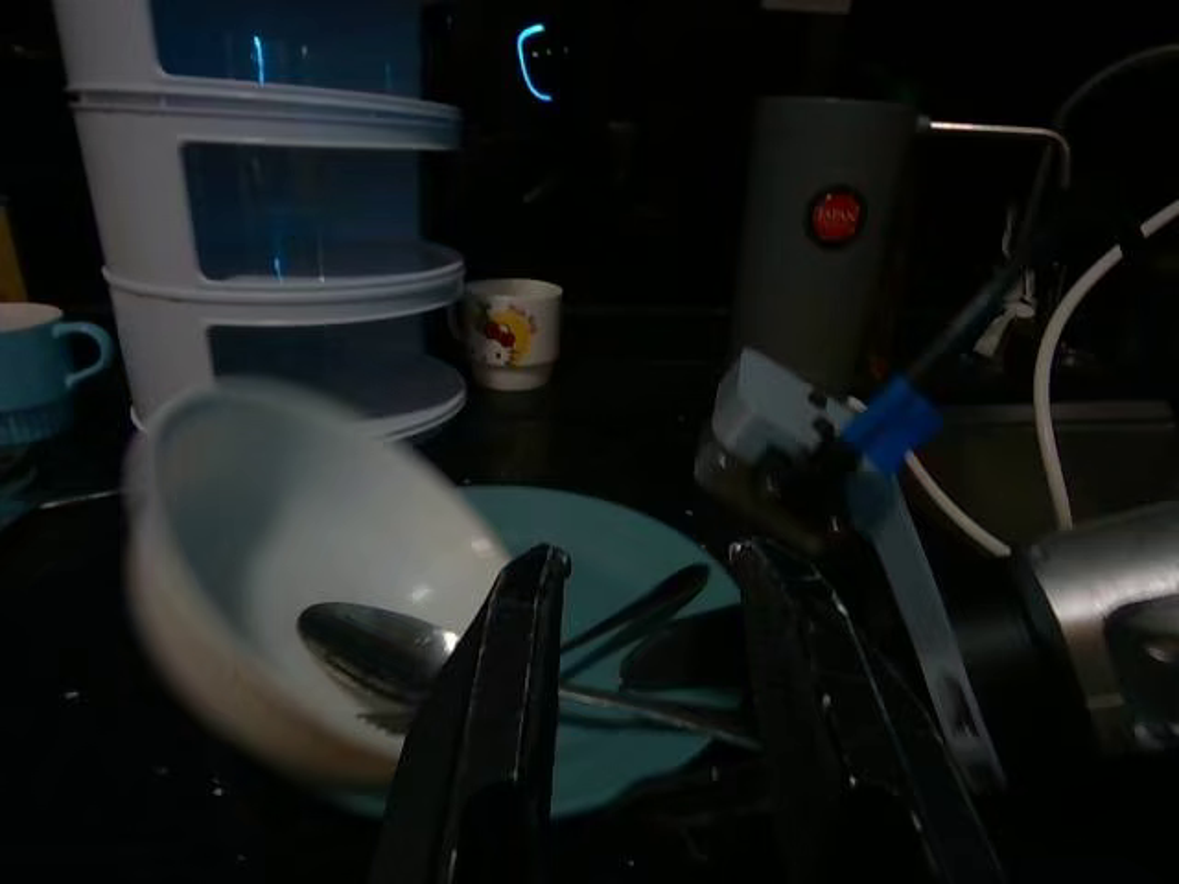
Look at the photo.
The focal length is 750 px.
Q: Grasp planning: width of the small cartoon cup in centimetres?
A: 8.0
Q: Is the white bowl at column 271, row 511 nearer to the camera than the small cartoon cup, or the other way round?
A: white bowl
